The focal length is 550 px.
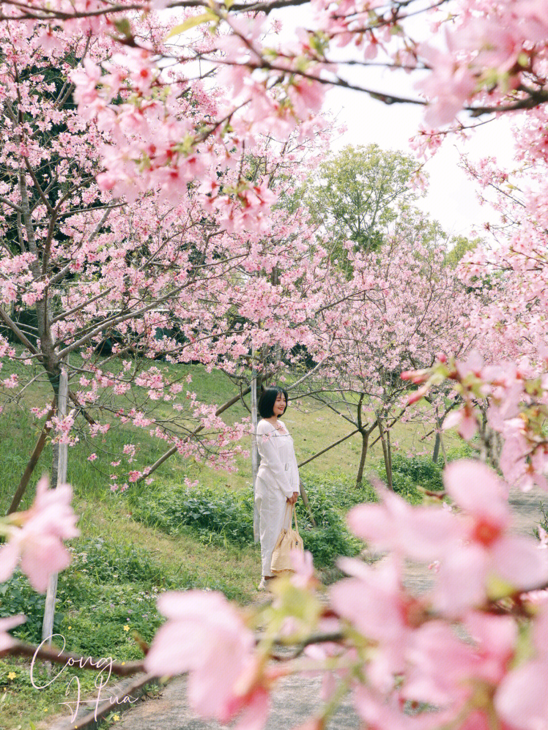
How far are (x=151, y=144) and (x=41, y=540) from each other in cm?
116

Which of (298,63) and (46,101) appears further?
(46,101)

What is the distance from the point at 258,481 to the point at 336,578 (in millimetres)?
1412

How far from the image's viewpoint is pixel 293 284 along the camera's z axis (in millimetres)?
7801

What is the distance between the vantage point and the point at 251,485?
8672mm

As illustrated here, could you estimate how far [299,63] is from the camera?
3.77ft

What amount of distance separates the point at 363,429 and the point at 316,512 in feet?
7.00

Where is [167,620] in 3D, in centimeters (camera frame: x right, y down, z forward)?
(-84, 201, 430)

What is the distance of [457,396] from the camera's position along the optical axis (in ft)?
38.8

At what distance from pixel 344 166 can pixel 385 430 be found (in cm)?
2106

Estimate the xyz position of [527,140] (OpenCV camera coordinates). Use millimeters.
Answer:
(1344, -1190, 2896)

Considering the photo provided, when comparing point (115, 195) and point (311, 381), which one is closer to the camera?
point (115, 195)

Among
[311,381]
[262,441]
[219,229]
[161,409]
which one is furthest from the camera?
[161,409]

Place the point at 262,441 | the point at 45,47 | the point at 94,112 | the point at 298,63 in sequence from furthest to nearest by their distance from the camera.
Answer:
1. the point at 262,441
2. the point at 45,47
3. the point at 94,112
4. the point at 298,63

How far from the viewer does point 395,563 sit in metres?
0.42

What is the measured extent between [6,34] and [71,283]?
1.94 meters

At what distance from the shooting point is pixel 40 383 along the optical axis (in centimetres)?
1073

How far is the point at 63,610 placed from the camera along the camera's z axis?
4191mm

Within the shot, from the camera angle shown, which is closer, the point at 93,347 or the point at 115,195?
the point at 115,195

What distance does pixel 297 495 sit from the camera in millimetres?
5688

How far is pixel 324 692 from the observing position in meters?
0.60

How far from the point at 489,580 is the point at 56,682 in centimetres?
382

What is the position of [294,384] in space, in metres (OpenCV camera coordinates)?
(0.24, 0.24, 6.52)
